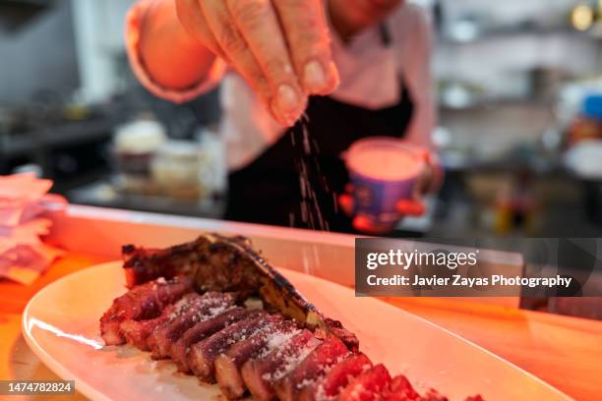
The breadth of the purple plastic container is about 0.104 m.
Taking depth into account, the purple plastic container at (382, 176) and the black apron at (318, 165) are 0.199 m apart.
